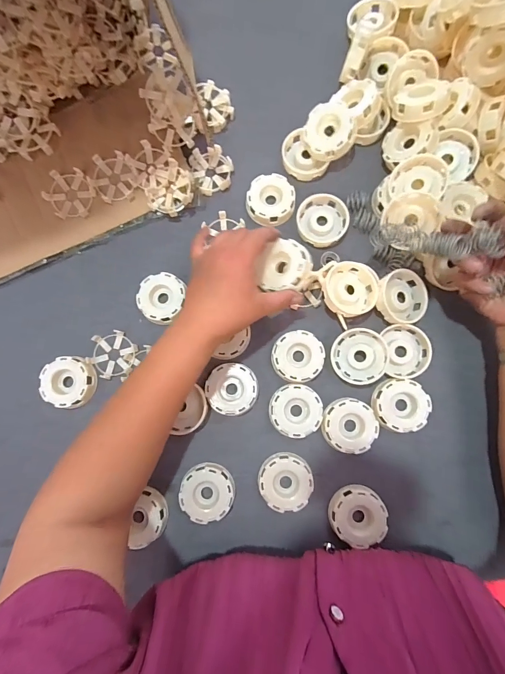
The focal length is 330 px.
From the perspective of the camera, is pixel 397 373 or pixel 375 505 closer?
pixel 375 505

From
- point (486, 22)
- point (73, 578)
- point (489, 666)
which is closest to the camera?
point (489, 666)

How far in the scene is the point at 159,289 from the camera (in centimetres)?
44.7

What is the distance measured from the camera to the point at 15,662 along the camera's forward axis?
0.20 m

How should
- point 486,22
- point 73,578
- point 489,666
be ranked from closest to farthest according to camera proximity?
point 489,666
point 73,578
point 486,22

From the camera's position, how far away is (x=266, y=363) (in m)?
0.45

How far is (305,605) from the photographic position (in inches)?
10.29

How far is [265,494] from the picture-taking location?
1.287ft

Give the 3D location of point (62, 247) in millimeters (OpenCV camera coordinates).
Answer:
(-260, -122, 464)

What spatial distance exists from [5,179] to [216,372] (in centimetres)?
39.2

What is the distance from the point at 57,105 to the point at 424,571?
69.8cm

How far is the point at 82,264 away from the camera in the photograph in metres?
0.48

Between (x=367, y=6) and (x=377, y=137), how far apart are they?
8.05 inches

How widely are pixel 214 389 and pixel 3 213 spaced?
0.38 meters

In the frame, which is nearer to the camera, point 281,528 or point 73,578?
point 73,578

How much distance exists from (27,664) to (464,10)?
716 mm

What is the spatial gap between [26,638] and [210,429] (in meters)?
0.29

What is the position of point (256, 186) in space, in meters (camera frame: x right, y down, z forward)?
(0.006, -0.202, 0.460)

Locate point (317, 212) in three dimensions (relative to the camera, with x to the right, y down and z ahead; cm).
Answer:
(8.9, -17.0, 46.3)

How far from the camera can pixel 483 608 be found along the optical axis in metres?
0.24

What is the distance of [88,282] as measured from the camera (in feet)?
1.58

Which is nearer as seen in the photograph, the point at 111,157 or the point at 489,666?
the point at 489,666

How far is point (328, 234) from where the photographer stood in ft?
1.50
